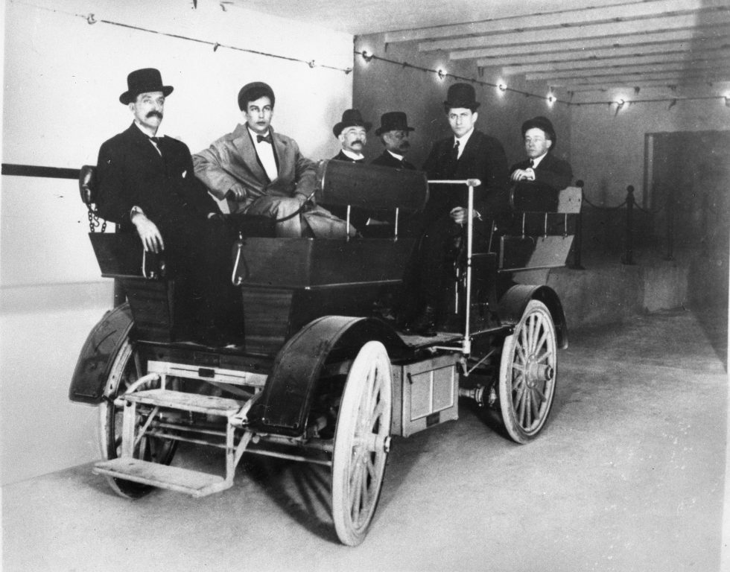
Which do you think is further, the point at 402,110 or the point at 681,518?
the point at 402,110

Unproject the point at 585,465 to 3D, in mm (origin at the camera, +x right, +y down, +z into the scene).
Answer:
(1243, 1016, 4320)

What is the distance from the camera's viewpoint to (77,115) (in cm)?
435

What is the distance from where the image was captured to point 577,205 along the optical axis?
17.4 feet

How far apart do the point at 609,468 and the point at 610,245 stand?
665cm

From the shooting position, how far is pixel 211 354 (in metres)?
3.47

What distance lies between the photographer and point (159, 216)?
3475mm

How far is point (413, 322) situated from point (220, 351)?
1.18 meters

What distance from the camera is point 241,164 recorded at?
443cm

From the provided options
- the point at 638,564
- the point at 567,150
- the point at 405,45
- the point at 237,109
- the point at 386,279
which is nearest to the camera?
the point at 638,564

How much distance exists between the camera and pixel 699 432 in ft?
16.3

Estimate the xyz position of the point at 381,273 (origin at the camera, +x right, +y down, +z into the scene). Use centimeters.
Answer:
(8, -6, 364)

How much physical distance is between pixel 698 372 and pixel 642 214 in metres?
4.96

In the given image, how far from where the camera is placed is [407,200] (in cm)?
360

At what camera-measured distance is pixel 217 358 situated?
345 centimetres

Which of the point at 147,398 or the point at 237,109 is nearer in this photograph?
the point at 147,398

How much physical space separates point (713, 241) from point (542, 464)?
8.80m

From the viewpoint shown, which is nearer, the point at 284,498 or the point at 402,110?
the point at 284,498

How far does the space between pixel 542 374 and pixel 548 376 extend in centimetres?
6

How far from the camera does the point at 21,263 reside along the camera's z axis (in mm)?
4105

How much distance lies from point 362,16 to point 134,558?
434cm

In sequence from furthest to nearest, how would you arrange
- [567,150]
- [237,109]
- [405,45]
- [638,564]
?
[567,150] → [405,45] → [237,109] → [638,564]

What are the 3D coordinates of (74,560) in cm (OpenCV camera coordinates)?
(-121, 114, 317)
